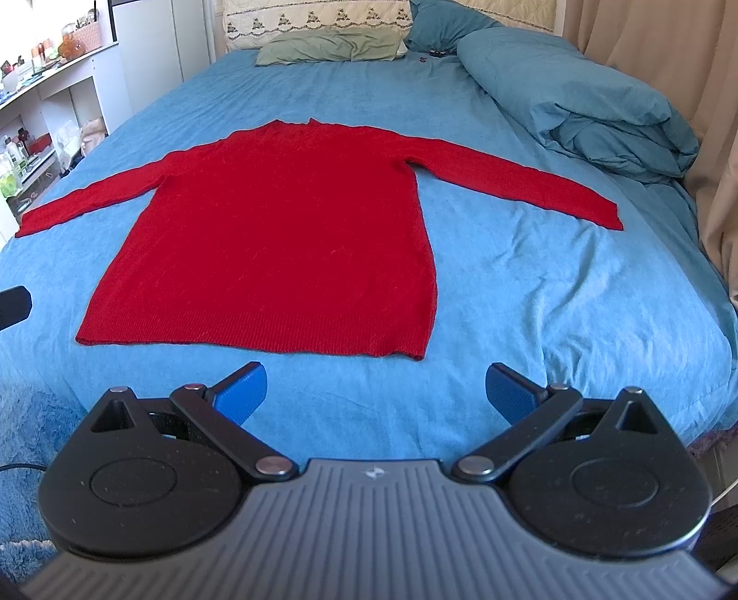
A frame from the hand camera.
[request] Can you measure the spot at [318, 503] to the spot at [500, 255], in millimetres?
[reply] 320 mm
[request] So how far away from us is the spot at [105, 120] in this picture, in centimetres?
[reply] 80.9 cm
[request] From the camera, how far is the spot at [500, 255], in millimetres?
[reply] 330 mm
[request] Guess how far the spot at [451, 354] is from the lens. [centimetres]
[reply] 24.6 cm
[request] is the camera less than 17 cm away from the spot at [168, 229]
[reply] no
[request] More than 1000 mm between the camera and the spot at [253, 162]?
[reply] no
